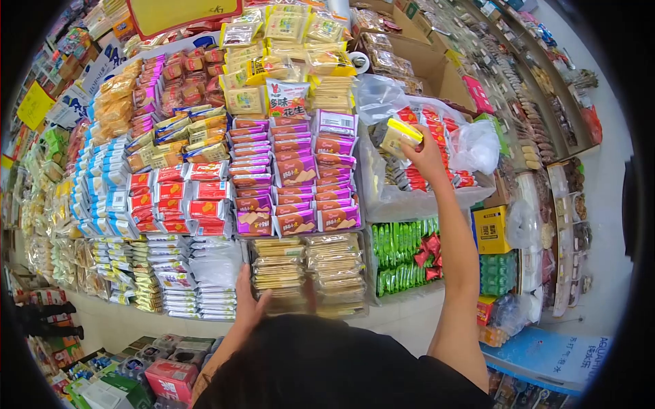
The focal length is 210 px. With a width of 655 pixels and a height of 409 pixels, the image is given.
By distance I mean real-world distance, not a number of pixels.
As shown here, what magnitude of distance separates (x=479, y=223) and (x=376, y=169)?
53.61 inches

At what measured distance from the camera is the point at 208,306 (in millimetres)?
478

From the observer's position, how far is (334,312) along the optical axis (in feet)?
1.688

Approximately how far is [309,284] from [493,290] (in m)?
1.502

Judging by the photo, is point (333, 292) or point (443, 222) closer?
point (443, 222)

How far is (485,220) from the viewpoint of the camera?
116.9 cm

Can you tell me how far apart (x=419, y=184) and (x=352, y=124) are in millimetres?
270

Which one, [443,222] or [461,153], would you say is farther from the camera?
[461,153]

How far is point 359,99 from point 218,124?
1.154 feet

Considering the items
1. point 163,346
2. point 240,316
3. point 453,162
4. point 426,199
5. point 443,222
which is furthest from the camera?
point 163,346

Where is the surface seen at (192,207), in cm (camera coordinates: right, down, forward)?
(-25.5, -0.4, 36.8)

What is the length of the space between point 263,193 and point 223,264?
0.644 ft

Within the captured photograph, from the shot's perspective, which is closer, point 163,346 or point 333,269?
point 333,269

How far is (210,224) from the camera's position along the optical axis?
41.7 centimetres

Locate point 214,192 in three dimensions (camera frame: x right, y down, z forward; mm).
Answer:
(-205, -34, 373)

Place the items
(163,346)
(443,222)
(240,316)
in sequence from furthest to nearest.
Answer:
(163,346) > (240,316) > (443,222)

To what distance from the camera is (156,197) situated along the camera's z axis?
1.157 ft

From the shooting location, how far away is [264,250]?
477 millimetres

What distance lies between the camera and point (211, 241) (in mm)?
480

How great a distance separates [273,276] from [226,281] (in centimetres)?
13.1

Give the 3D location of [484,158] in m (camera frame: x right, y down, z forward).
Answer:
(0.500, -0.155, 0.472)

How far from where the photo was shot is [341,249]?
49.3 centimetres

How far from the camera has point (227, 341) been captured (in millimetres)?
377
